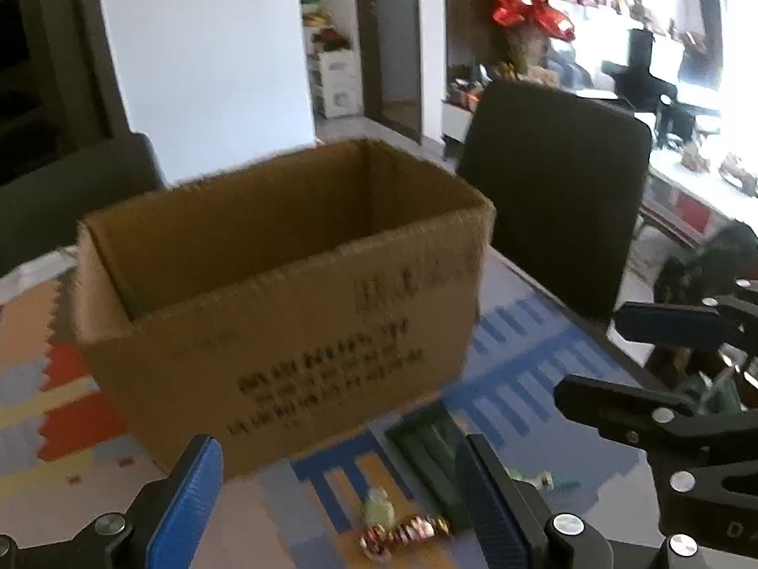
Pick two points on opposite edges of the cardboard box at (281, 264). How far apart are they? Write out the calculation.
Physical size ≈ 20.1 cm
Edge pixels: (254, 165), (330, 436)
Size in pixels = √((330 - 254)² + (436 - 165)²) = 281 px
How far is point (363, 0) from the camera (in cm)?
263.2
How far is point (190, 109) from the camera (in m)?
1.146
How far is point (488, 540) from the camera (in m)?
0.086
